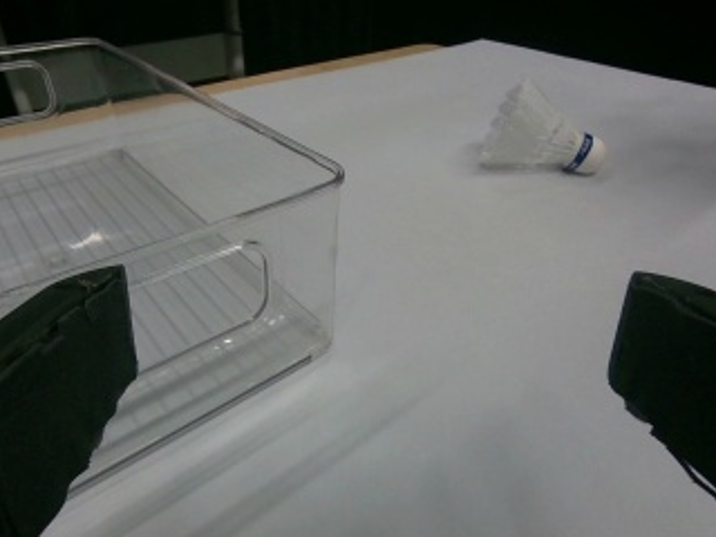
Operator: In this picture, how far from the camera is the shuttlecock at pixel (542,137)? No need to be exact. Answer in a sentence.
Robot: In this image, the depth of the shuttlecock at pixel (542,137) is roughly 33 centimetres.
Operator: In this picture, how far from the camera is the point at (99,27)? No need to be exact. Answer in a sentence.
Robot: In this image, the depth of the point at (99,27) is roughly 158 centimetres.
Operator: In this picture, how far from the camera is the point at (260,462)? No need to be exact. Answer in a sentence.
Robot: In this image, the depth of the point at (260,462) is roughly 16 centimetres.
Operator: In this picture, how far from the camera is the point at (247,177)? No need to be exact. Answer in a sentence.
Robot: In this image, the depth of the point at (247,177) is roughly 21 centimetres.
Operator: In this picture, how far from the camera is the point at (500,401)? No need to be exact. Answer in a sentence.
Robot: In this image, the depth of the point at (500,401) is roughly 19 centimetres.
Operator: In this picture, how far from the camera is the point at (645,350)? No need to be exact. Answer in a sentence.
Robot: In this image, the depth of the point at (645,350) is roughly 8 centimetres.
